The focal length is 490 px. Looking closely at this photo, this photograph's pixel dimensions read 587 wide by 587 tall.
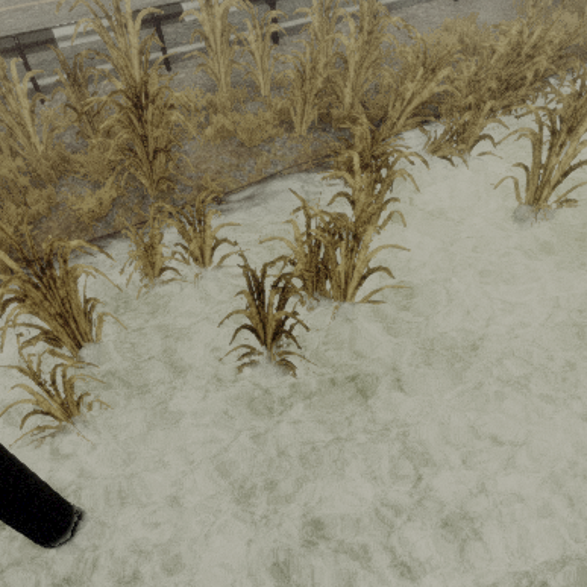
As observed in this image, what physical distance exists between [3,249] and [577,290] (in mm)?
6149

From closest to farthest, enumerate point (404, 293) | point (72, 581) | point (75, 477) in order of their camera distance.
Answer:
point (72, 581), point (75, 477), point (404, 293)

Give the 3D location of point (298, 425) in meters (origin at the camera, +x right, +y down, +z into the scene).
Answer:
(0.05, 1.14, 4.45)

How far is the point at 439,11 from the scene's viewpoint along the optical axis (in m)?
8.90

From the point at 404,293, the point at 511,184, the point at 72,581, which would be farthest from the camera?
the point at 511,184

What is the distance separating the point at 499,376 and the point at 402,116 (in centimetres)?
345

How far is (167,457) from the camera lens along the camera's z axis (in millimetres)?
4304

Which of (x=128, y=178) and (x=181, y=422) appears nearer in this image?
(x=181, y=422)

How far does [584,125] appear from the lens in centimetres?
464

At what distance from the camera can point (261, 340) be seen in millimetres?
4345

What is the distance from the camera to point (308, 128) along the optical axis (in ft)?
21.1

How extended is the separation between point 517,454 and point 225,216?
3907mm

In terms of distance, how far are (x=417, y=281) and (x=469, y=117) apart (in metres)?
2.09

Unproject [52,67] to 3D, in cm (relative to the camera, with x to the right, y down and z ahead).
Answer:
(-390, -369, 760)

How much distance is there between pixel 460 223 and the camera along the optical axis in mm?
6142

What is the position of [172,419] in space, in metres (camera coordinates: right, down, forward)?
(-1.08, 1.09, 4.52)

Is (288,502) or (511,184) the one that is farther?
(511,184)

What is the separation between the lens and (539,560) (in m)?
3.73

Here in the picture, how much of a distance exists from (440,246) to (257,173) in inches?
96.7

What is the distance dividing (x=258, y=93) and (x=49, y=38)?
122 inches

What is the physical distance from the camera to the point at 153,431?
445 centimetres

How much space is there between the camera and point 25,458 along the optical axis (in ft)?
14.2

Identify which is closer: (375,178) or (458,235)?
(375,178)
